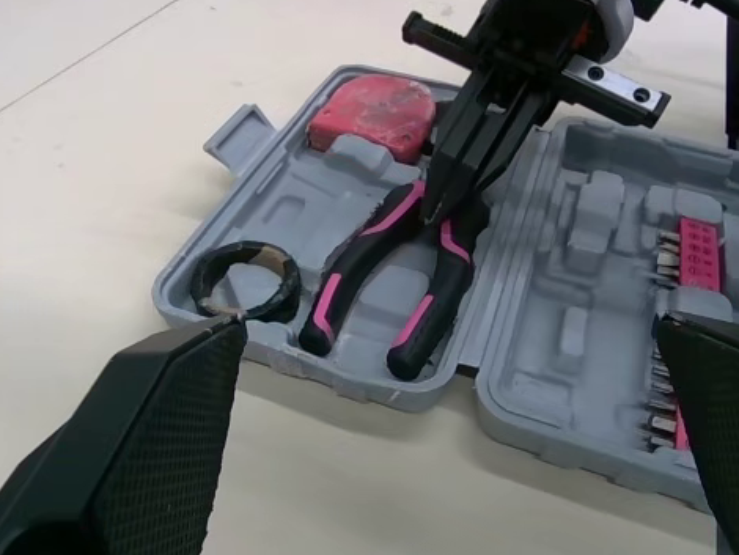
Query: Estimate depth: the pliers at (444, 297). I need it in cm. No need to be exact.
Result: 24 centimetres
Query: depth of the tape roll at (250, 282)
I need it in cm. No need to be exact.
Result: 26 centimetres
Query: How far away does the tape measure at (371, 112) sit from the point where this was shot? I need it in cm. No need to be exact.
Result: 33 centimetres
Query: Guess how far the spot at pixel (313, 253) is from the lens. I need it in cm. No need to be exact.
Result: 27 centimetres
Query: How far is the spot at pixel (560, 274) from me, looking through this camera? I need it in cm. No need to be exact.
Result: 26 centimetres
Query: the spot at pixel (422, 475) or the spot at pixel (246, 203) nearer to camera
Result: the spot at pixel (422, 475)
